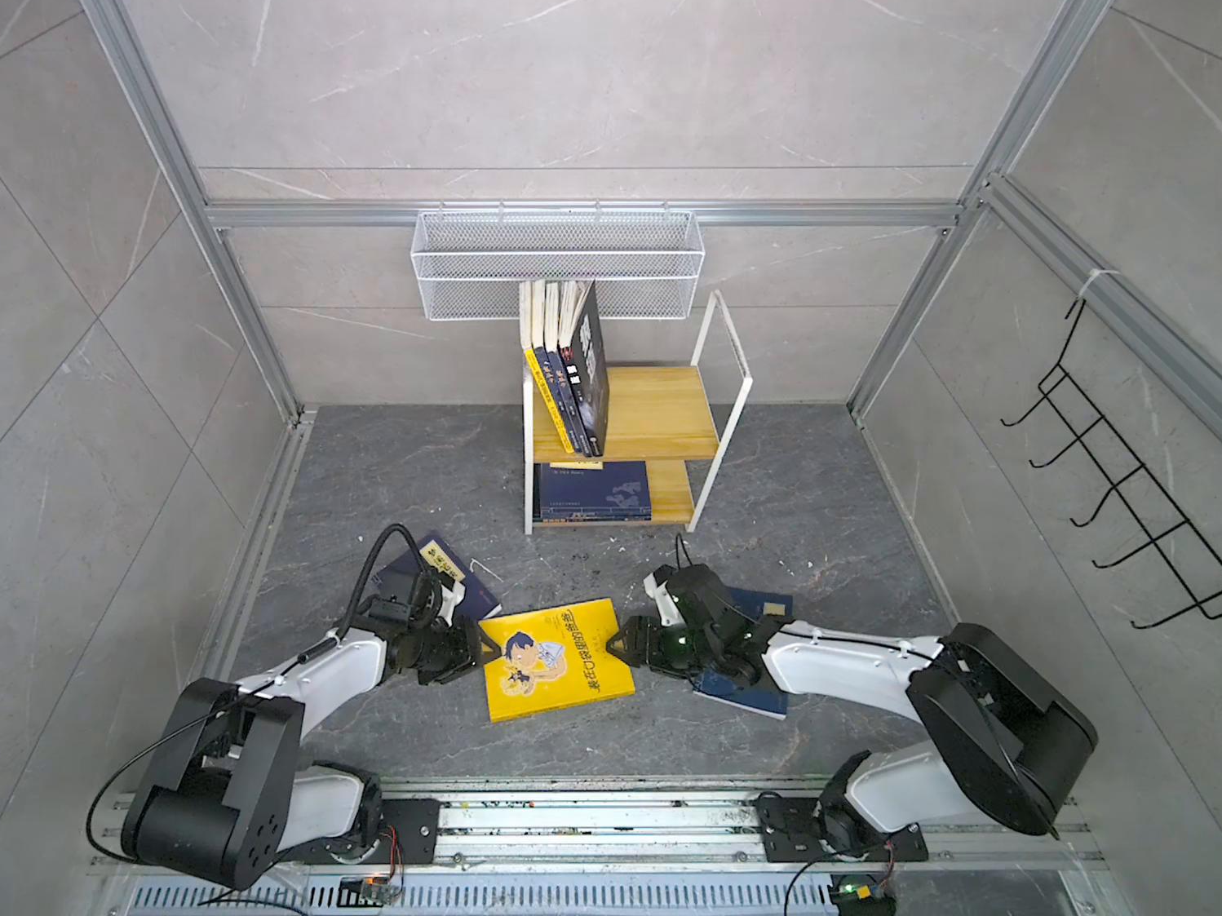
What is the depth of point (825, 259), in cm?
101.8
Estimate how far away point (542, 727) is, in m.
0.835
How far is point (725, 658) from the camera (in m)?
0.679
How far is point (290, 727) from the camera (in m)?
0.445
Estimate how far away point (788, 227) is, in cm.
97.6
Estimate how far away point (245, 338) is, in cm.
109.6
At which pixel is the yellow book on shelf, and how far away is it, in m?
(525, 293), 0.802 m
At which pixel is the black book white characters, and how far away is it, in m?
(582, 353), 0.802 m
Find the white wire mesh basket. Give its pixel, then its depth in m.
(658, 259), 0.925 m
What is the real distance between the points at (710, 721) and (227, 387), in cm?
94.9
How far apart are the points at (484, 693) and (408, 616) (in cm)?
20.9
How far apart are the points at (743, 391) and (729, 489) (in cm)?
36.4
